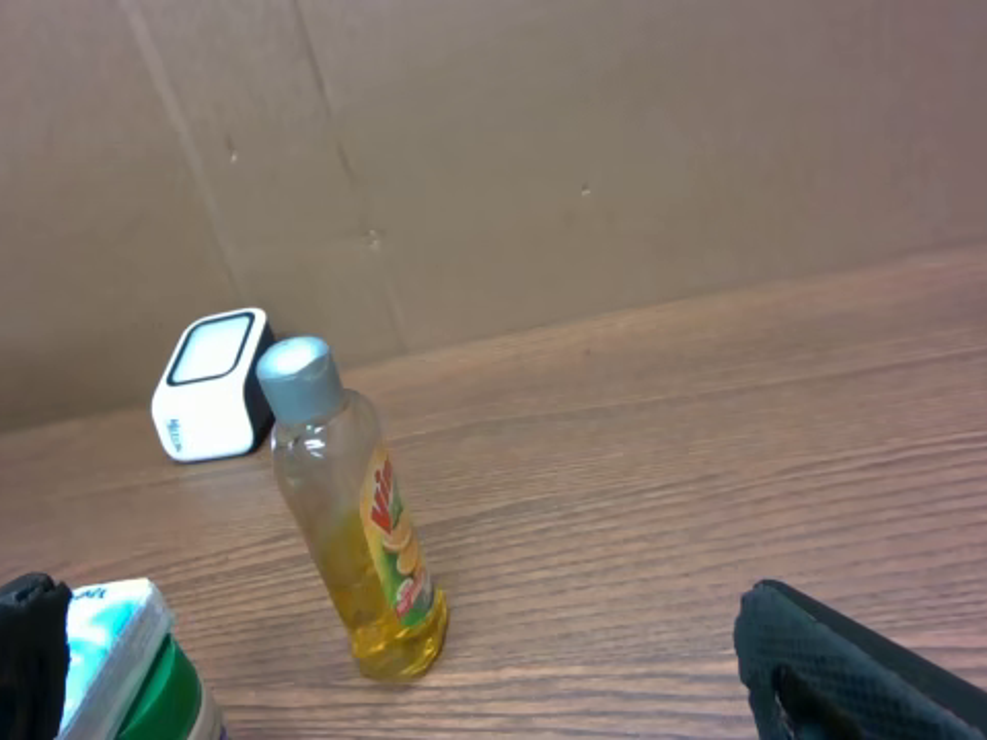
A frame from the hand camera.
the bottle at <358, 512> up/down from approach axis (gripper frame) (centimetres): down by 10.1
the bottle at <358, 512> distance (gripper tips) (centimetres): 18.9
